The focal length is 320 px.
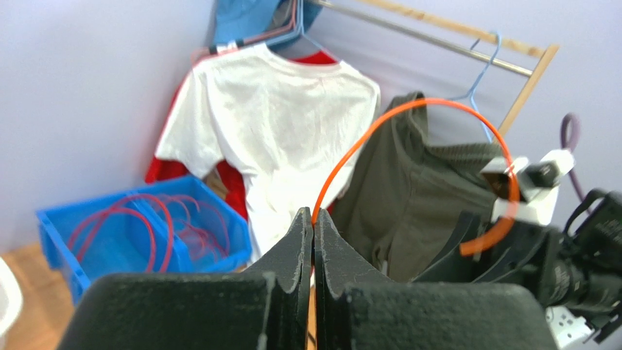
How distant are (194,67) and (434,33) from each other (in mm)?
468

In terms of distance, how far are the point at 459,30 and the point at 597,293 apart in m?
0.419

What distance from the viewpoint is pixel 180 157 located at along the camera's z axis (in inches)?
28.97

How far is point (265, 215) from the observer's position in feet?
2.473

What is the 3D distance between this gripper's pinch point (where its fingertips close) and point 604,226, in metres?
0.295

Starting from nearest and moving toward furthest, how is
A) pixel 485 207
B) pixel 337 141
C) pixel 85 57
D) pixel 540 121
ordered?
pixel 485 207, pixel 85 57, pixel 540 121, pixel 337 141

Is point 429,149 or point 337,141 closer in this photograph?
point 429,149

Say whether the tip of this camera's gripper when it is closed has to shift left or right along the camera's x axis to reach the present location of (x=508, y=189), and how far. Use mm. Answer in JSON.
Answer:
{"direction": "right", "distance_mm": 184}

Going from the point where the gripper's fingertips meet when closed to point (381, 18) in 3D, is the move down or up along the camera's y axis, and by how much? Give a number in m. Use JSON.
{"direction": "up", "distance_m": 0.321}

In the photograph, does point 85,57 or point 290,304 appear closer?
point 290,304

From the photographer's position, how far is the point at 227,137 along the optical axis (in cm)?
70.8

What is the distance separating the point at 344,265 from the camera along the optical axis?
0.082 meters

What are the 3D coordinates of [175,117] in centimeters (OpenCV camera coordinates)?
(-29.6, -12.8, 66.6)

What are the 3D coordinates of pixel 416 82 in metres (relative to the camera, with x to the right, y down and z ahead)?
(0.224, -0.211, 0.698)

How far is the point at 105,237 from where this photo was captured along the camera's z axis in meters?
0.651

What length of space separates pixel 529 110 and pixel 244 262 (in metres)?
0.664

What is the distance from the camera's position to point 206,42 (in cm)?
70.9

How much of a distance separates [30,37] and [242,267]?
0.534 m

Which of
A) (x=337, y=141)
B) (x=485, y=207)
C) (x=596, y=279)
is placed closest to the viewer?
(x=596, y=279)

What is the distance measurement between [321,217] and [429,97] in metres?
0.640

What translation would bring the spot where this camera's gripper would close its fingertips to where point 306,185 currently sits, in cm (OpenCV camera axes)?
(-2.3, 0.1, 67.0)

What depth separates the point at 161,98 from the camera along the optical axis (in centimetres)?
68.4

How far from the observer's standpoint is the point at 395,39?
0.699 meters

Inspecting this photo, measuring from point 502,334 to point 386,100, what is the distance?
75.8 centimetres

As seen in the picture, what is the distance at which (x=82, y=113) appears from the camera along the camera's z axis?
567 millimetres

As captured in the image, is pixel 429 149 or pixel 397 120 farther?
pixel 397 120

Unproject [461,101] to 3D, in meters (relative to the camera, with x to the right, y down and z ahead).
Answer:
(0.303, -0.159, 0.650)
